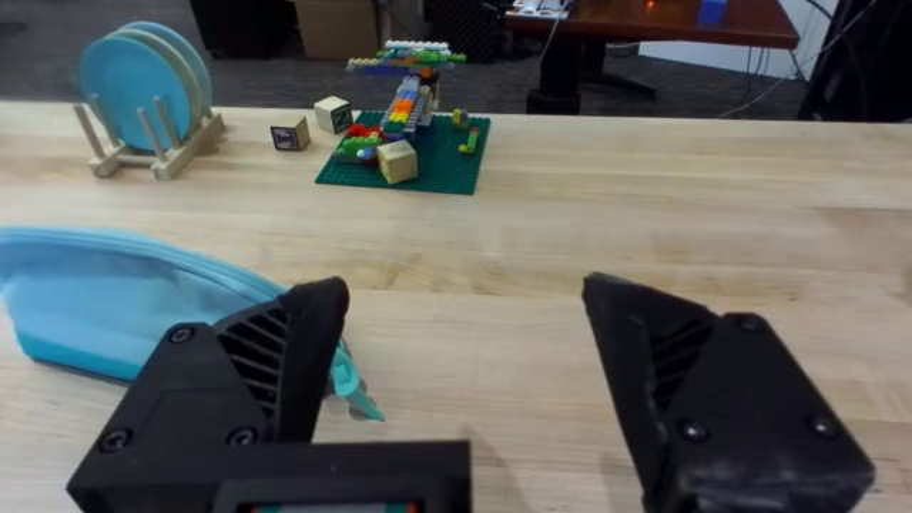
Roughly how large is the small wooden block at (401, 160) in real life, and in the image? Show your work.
Actual size ≈ 3.6 cm
Endpoints: (379, 166), (415, 157)
Apparent size = √((415 − 379)² + (166 − 157)²) = 37 px
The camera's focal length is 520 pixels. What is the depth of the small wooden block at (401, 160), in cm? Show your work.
Distance from the camera = focal length × actual size ÷ apparent size = 520 × 3.6 ÷ 37 = 50.6 cm
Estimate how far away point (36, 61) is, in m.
3.286
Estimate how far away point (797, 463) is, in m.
0.098
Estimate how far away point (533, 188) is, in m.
0.511
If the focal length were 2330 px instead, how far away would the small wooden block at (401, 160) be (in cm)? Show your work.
Distance from the camera = focal length × actual size ÷ apparent size = 2330 × 3.6 ÷ 37 = 226.7 cm
